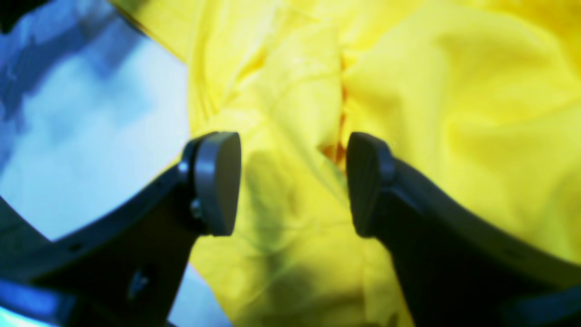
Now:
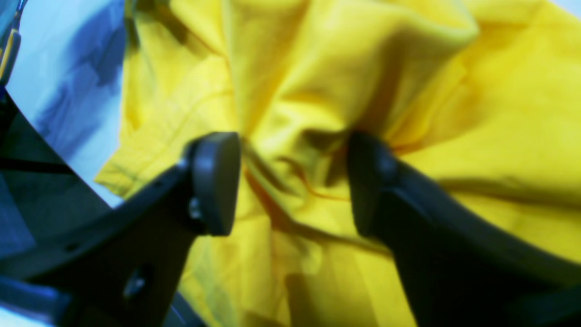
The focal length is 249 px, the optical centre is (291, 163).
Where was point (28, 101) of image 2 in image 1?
out of view
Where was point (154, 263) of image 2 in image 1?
on the gripper
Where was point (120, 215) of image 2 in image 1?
on the gripper
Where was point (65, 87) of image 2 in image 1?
out of view
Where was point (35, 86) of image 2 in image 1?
out of view
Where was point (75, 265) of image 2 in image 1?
on the gripper
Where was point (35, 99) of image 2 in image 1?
out of view
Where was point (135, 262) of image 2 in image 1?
on the gripper
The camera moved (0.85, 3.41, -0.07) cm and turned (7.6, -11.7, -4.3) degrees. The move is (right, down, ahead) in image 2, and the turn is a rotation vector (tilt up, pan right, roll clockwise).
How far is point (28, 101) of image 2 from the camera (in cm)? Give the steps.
Same point in image 1: out of view, so can't triangulate
Estimated depth ~ 28.9 cm
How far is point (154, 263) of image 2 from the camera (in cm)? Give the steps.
Same point in image 1: it moves with the camera, so can't triangulate
Estimated depth ~ 6.9 cm
